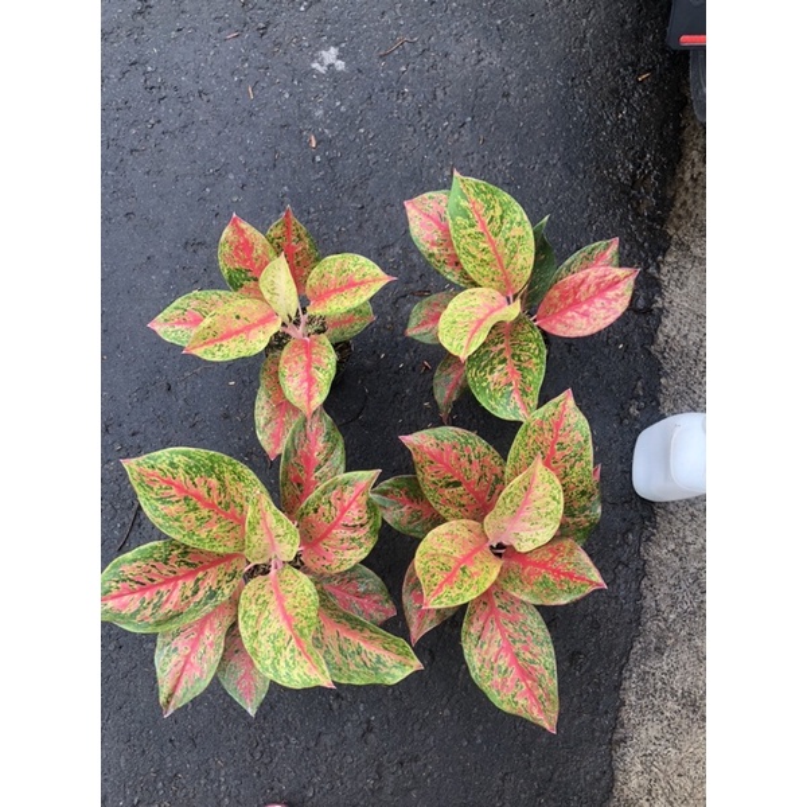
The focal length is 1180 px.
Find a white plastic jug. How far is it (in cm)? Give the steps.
Pixel: (671, 459)
Edge pixels: (654, 501), (692, 412)
Span in pixels = sqrt((692 - 654)**2 + (501 - 412)**2) = 97 px
Actual span ~ 14.5 cm
Distance = focal length * actual span / span in pixels = 1180 * 14.5 / 97 = 176.4 cm
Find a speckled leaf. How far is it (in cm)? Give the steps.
Pixel: (511, 657)
Edge pixels: (483, 595), (553, 733)
Span in pixels = sqrt((553 - 483)**2 + (733 - 595)**2) = 155 px
Actual span ~ 19.9 cm
Distance = focal length * actual span / span in pixels = 1180 * 19.9 / 155 = 151.5 cm
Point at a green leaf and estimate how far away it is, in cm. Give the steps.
Pixel: (166, 585)
Edge pixels: (101, 600), (244, 568)
Span in pixels = sqrt((244 - 101)**2 + (600 - 568)**2) = 147 px
Actual span ~ 17.7 cm
Distance = focal length * actual span / span in pixels = 1180 * 17.7 / 147 = 142.1 cm
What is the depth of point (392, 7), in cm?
193.8
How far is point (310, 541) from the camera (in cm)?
147.9
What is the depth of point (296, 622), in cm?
138.0
